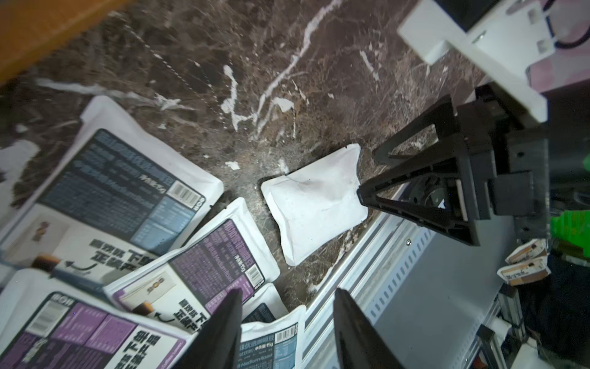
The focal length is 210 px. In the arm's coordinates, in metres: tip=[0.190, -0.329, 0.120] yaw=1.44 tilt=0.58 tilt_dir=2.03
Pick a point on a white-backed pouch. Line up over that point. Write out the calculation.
White-backed pouch: at (177, 290)
Spot straight below the gripper: (236, 231)
Gap right in the picture: about -0.048 m
Gap up in the picture: about -0.036 m
Picture right, in the arm's axes = (cos(yaw), sin(yaw)) = (cos(1.44), sin(1.44)) = (0.130, 0.991)
Picture up, in the arm's axes = (-sin(yaw), cos(yaw)) = (-0.991, 0.130)
Move = gap right * picture right + gap up * picture up = -0.048 * (0.130, 0.991) + (-0.036) * (-0.991, 0.130) = (0.029, -0.052) m
Goal = tip + move = (0.190, -0.329) + (0.029, -0.052) = (0.219, -0.381) m
Distance to move = sqrt(0.029^2 + (-0.052)^2) = 0.060 m
Lined up already (within 0.02 m)? 0.060 >= 0.02, so no
